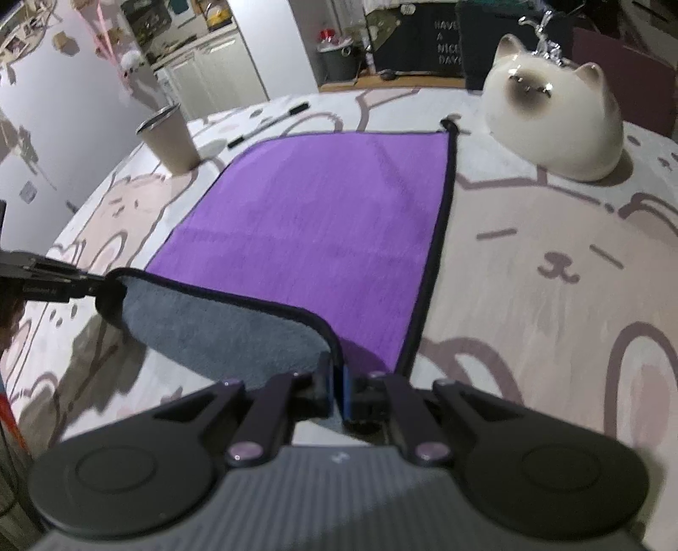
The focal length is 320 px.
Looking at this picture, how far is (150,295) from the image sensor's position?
23.9 centimetres

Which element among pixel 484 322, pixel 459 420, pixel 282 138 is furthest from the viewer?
pixel 282 138

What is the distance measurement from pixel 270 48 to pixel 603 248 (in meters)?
2.25

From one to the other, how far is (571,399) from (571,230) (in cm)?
14.2

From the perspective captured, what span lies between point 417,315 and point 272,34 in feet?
7.20

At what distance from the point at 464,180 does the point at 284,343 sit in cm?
22.0

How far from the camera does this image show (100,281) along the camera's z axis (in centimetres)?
24.9

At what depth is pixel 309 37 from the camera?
62.12 inches

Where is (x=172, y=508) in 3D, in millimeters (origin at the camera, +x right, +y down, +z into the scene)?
(-27, 36, 36)

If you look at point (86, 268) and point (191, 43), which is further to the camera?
point (191, 43)

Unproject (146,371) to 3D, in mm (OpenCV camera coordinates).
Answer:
(-171, 73, 234)

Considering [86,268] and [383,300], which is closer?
[383,300]

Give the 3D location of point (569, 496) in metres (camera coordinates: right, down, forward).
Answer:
(0.040, 0.036, 0.034)

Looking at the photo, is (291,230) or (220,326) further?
(291,230)

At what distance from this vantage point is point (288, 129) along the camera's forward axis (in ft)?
1.36

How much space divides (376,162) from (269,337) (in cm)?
21.7

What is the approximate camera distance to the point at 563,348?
16.3cm

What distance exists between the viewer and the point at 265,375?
0.18 metres

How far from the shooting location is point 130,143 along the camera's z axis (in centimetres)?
88.6

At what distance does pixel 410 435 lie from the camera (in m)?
0.06

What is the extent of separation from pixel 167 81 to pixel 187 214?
2763 millimetres

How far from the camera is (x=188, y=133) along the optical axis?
40.4 centimetres

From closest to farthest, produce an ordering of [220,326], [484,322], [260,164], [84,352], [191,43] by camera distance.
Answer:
1. [484,322]
2. [220,326]
3. [84,352]
4. [260,164]
5. [191,43]
